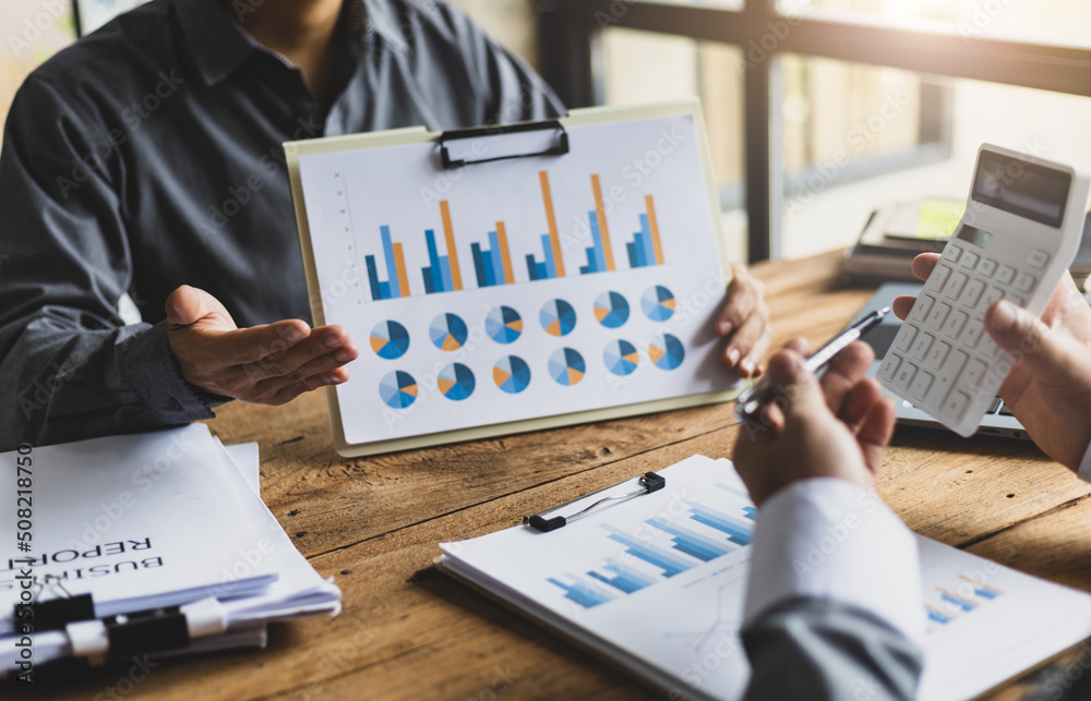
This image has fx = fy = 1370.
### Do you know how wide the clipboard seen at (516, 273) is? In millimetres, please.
Around 255 millimeters

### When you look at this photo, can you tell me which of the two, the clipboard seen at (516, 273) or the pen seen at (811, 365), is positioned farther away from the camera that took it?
The clipboard

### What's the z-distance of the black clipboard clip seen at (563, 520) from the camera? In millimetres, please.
Around 927 millimeters

